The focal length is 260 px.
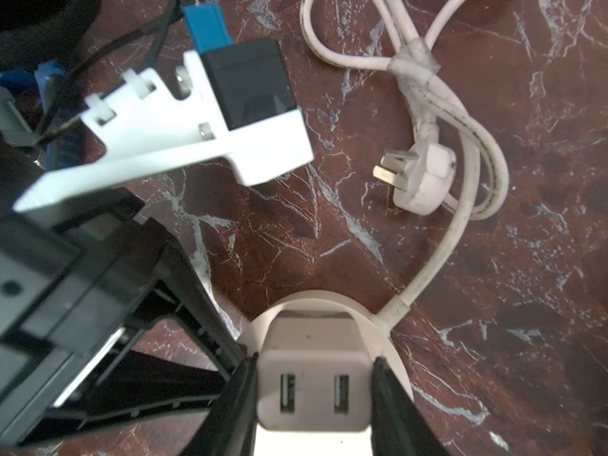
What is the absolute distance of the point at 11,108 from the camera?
0.187 meters

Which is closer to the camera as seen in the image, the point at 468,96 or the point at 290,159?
the point at 290,159

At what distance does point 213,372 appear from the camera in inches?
5.03

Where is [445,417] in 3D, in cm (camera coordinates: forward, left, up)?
(14.6, -8.2, -10.2)

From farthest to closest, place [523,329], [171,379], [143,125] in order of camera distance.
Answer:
[523,329]
[171,379]
[143,125]

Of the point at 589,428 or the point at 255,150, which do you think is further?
the point at 589,428

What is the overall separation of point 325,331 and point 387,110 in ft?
0.452

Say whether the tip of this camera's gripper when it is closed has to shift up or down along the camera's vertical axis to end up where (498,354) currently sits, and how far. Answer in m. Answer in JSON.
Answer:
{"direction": "down", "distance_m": 0.019}

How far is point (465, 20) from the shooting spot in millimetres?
166

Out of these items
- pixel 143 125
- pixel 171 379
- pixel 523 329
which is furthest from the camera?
pixel 523 329

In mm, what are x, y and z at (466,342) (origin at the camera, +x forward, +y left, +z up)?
(148, -95, -63)

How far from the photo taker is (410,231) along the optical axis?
15.9 centimetres

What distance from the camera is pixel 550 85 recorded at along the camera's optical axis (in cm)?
15.4

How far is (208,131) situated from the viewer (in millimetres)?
97

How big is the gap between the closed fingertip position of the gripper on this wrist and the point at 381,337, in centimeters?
4.9

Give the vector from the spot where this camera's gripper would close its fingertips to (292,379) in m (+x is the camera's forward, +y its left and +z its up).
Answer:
(-0.010, 0.007, 0.003)

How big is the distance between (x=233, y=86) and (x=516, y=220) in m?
0.170

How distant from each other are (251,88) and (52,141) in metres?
0.180

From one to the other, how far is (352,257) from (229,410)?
0.359 ft

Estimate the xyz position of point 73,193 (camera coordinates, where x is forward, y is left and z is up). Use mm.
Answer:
(73, 64, 9)

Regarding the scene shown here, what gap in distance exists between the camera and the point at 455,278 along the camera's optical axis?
15.2 cm

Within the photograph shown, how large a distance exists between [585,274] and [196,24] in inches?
8.89

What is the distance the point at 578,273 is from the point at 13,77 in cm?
39.7

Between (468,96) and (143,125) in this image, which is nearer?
(143,125)

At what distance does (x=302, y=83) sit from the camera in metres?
0.179

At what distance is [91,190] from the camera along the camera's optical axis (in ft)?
0.252

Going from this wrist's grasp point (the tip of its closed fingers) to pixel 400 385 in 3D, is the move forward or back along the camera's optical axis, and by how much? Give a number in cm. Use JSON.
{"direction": "back", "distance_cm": 1.9}
